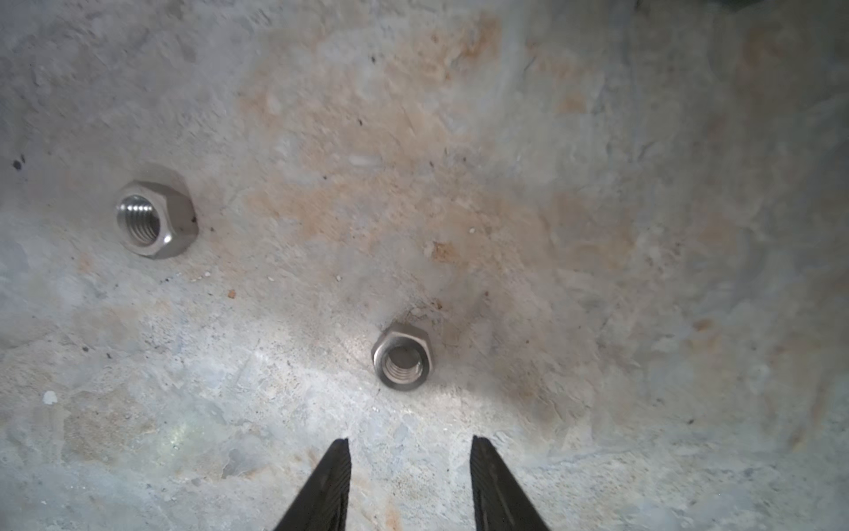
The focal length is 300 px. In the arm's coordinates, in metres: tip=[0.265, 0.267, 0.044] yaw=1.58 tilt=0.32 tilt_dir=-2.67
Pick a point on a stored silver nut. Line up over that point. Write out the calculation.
Stored silver nut: pixel (154, 213)
Spot straight below the gripper: (417, 400)
Gap right in the picture ~ -0.096 m
Gap up in the picture ~ 0.072 m
Picture right, in the arm's axes = (cos(yaw), sin(yaw)) = (cos(1.58), sin(1.58)) = (-0.009, 1.000)
Picture up, in the arm's axes = (-sin(yaw), cos(yaw)) = (-1.000, -0.009)
Move = gap right * picture right + gap up * picture up = -0.096 * (-0.009, 1.000) + 0.072 * (-1.000, -0.009) = (-0.071, -0.097) m
Target = tip + move = (0.265, 0.267) + (-0.071, -0.097) = (0.194, 0.170) m
Distance to move = sqrt((-0.071)**2 + (-0.097)**2) = 0.120 m
Already lined up (within 0.02 m)? 0.120 >= 0.02, so no
